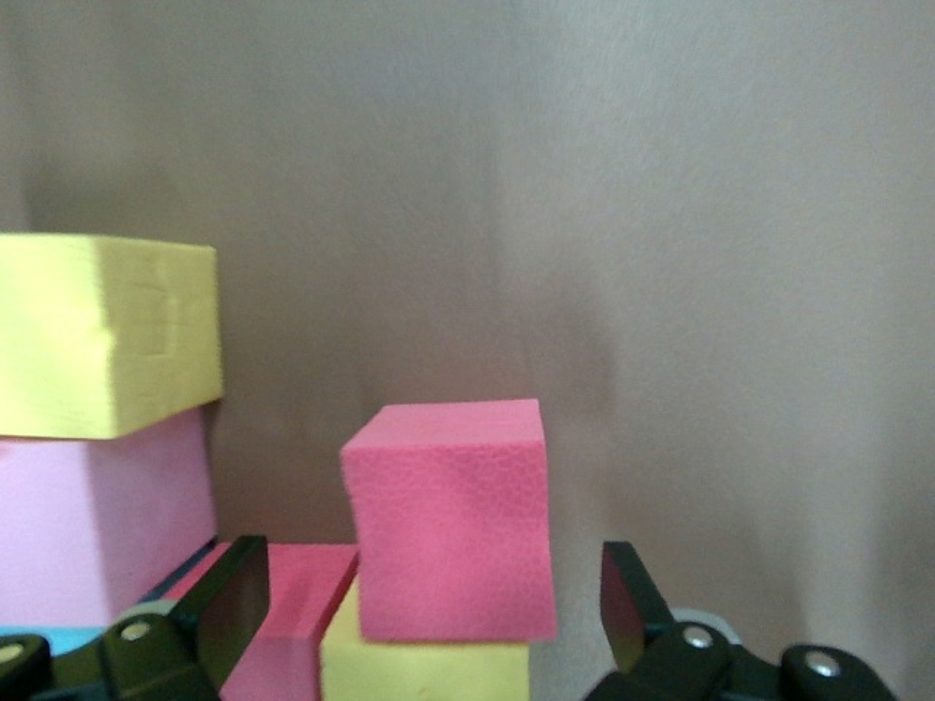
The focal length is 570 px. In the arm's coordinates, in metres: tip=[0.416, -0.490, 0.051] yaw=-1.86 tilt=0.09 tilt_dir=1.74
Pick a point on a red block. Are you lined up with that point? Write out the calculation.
Red block: pixel (450, 517)
Where the gripper would land: (436, 570)
Gap right in the image ≈ 0.004 m
Gap up in the image ≈ 0.017 m
Image right, in the arm's axes = (cos(yaw), sin(yaw)) = (cos(-1.86), sin(-1.86)) = (-0.285, -0.958)
Image up, in the arm's axes = (-sin(yaw), cos(yaw)) = (0.958, -0.285)
Move = gap right × image right + gap up × image up = 0.004 × (-0.285, -0.958) + 0.017 × (0.958, -0.285) = (0.015, -0.009) m
Target = tip + move = (0.416, -0.490) + (0.015, -0.009) = (0.431, -0.499) m
Distance to move = √(0.015² + (-0.009)²) = 0.017 m
Lined up (within 0.02 m)? 0.017 < 0.02, so yes
